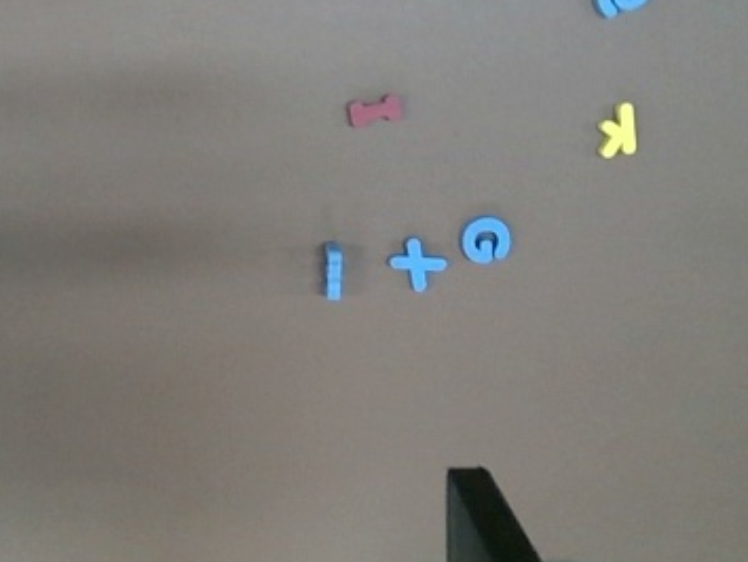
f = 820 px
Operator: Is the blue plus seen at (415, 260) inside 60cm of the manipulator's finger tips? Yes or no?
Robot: yes
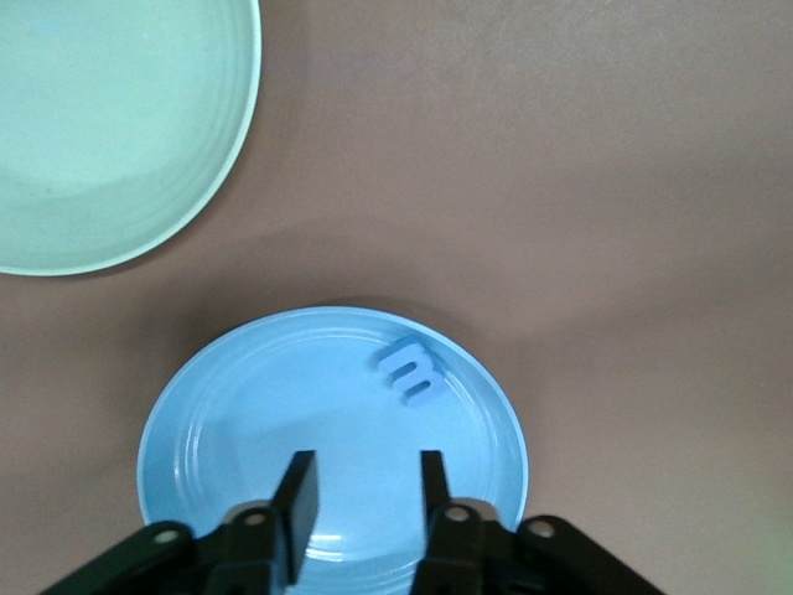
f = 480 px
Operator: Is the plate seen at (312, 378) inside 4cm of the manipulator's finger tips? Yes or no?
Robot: no
